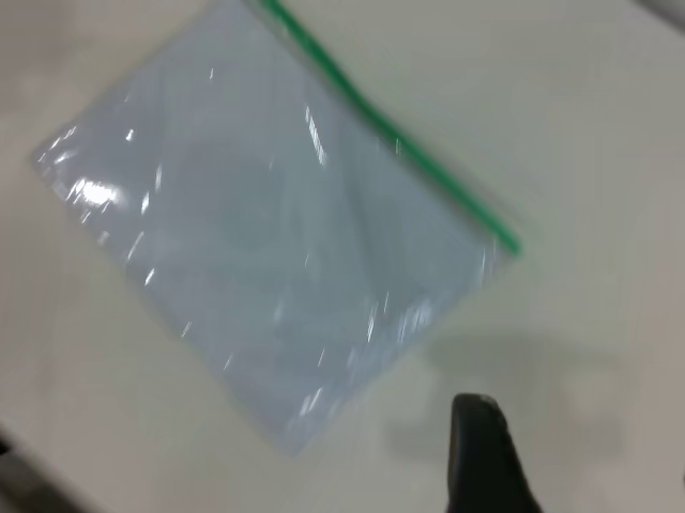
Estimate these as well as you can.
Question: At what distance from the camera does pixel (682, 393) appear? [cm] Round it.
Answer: 45 cm

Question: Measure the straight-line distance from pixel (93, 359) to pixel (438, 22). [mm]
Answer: 374 mm

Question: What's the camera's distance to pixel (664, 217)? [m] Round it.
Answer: 0.47 m

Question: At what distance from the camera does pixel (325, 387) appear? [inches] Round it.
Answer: 19 in

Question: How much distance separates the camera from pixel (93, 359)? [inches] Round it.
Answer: 20 in

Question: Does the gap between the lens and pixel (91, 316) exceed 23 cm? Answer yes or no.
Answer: yes

